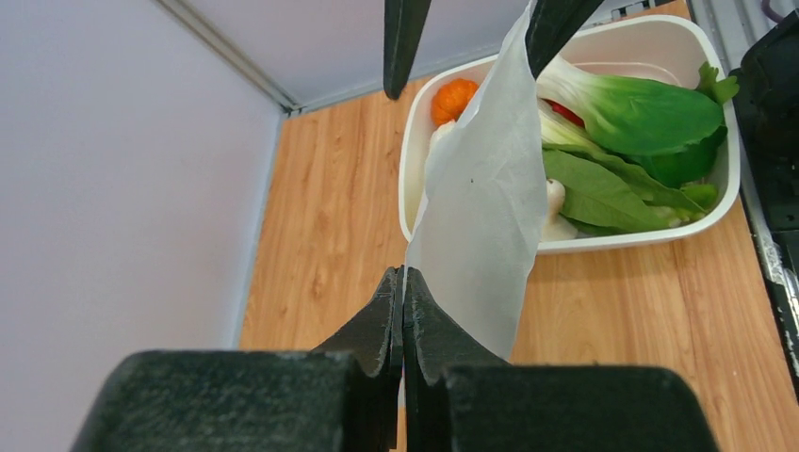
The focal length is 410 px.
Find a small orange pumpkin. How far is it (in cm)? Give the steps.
Position in the image: (453, 96)
Edges: (435, 123), (464, 79)
Apparent size = sqrt((464 - 435)^2 + (123 - 79)^2) = 53 px
Physical size ≈ 7.0 cm
Distance = focal length * physical size / apparent size = 410 * 7.0 / 53 = 54.2 cm
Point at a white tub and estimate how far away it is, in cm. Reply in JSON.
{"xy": [659, 42], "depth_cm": 47.1}
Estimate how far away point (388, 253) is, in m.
0.61
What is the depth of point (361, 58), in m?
0.77
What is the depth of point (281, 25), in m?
0.70
